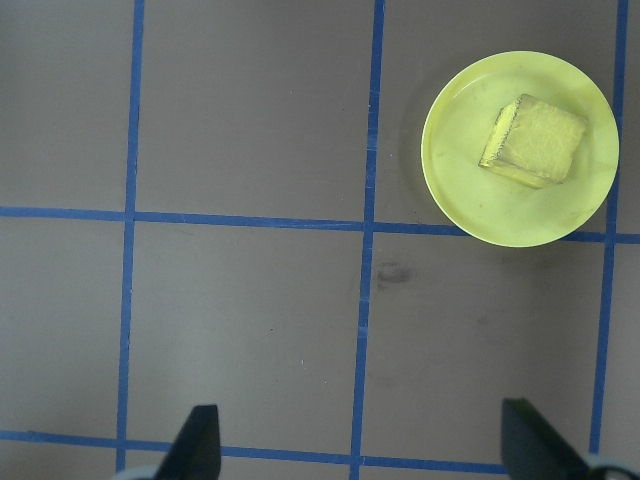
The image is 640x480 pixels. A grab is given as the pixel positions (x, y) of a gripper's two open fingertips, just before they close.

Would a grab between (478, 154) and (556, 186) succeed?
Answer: Yes

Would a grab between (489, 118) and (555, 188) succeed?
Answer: Yes

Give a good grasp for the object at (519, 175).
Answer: [[508, 189], [537, 95]]

